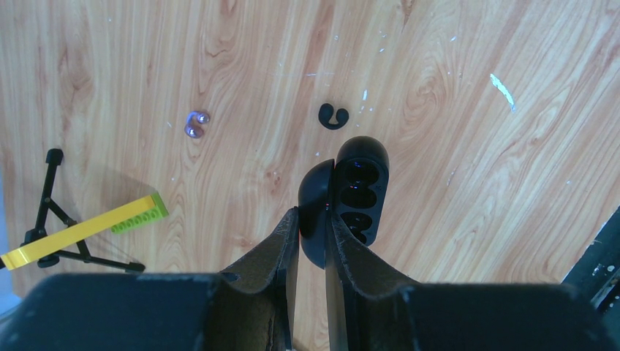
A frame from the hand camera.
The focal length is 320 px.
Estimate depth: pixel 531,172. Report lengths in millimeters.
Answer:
249 mm
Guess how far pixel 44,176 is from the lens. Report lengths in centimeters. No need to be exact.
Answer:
45 cm
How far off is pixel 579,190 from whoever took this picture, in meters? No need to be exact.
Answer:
0.24 m
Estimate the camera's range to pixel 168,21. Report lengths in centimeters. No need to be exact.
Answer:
31 cm
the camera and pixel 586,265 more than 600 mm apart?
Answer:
No
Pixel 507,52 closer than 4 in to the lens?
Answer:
No
